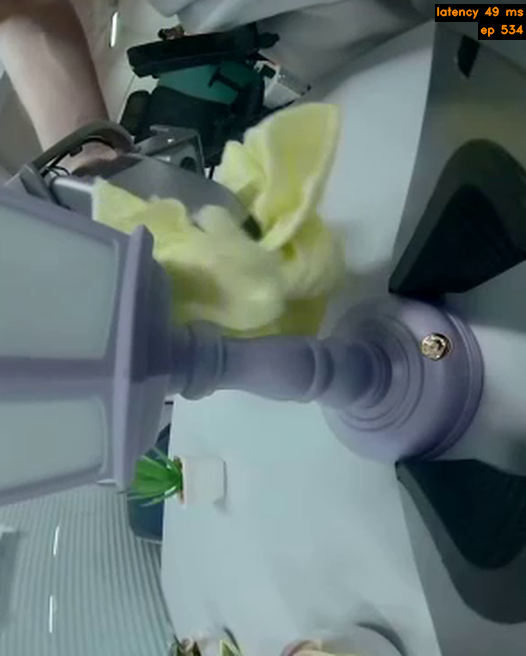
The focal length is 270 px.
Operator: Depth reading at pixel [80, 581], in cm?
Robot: The z-distance from the camera to pixel [80, 581] is 47.1 cm.
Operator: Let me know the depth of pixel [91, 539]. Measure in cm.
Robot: Pixel [91, 539] has a depth from the camera of 63.5 cm.
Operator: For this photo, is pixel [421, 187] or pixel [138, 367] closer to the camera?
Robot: In the depth comparison of pixel [421, 187] and pixel [138, 367], the closer one is pixel [138, 367].
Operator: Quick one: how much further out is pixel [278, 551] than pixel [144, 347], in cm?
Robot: The difference in camera distance, pixel [278, 551] minus pixel [144, 347], is 11.1 cm.
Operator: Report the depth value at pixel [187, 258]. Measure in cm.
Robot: From where the picture was taken, pixel [187, 258] is about 6.7 cm away.
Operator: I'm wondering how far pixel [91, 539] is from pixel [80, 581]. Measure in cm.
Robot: distance from pixel [80, 581] to pixel [91, 539] is roughly 17.1 cm
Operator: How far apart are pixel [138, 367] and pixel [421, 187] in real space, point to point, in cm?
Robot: Measured point to point, pixel [138, 367] and pixel [421, 187] are 14.6 cm apart.
